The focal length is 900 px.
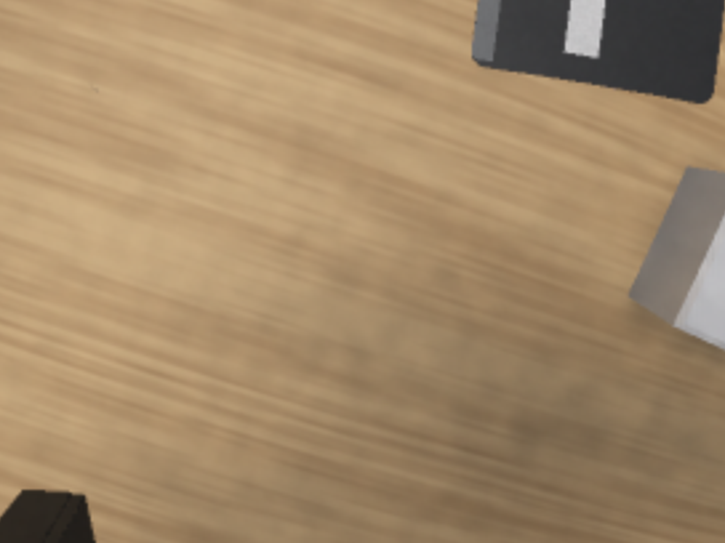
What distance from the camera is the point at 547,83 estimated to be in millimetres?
182

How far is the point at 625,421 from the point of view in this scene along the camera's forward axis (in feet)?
0.638

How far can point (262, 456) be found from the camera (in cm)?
19.4

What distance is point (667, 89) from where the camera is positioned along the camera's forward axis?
18.1 centimetres
